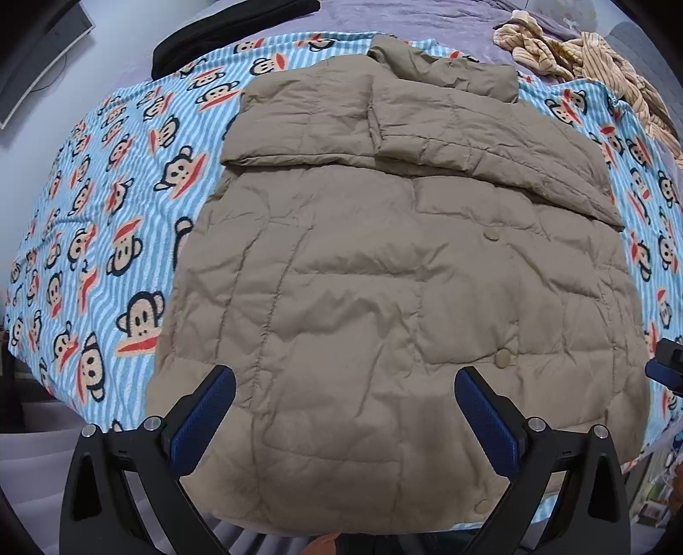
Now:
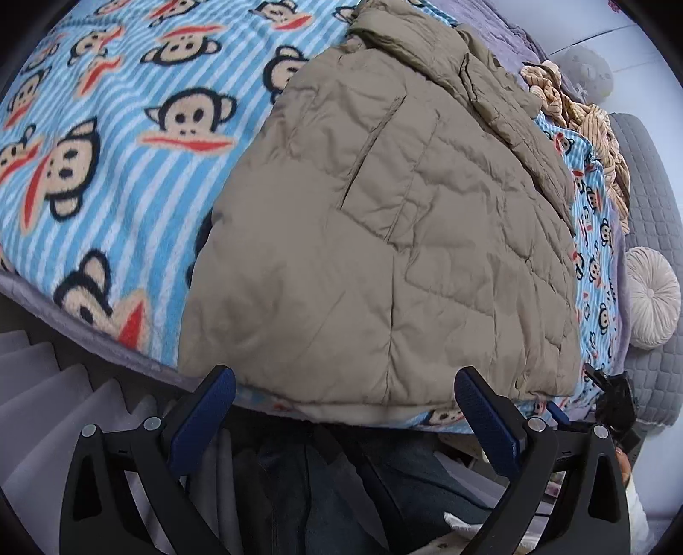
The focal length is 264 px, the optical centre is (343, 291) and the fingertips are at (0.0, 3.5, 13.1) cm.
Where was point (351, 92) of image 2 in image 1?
[200, 276]
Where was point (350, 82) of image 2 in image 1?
[201, 261]
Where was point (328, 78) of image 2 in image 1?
[186, 268]
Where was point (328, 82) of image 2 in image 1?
[186, 273]
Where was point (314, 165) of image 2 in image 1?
[193, 357]
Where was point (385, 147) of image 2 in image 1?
[232, 322]
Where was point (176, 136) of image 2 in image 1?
[137, 339]
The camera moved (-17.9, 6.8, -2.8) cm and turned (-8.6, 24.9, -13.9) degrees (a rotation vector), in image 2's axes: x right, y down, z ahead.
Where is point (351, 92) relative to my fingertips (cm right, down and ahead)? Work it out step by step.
Same point in image 1: (200, 276)
Lens distortion: too large to triangulate
Estimated depth ≈ 14.9 cm
Right of the camera ≈ 0.6 cm
Down from the camera ≈ -14.2 cm
Offset = (right, down, depth) − fingertips = (0.6, -14.2, 14.9) − (0.0, 3.5, 13.1) = (0.6, -17.7, 1.8) cm
If I closed now, would that point be between the fingertips? no
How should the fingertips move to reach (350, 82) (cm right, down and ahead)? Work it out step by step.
Same point in image 1: (201, 261)
Lens distortion: too large to triangulate
Estimated depth ≈ 15.0 cm
Right of the camera ≈ 0.5 cm
Down from the camera ≈ -15.5 cm
Offset = (right, down, depth) − fingertips = (0.5, -15.5, 15.0) − (0.0, 3.5, 13.1) = (0.5, -19.0, 1.9) cm
If I closed now, would that point be between the fingertips? no
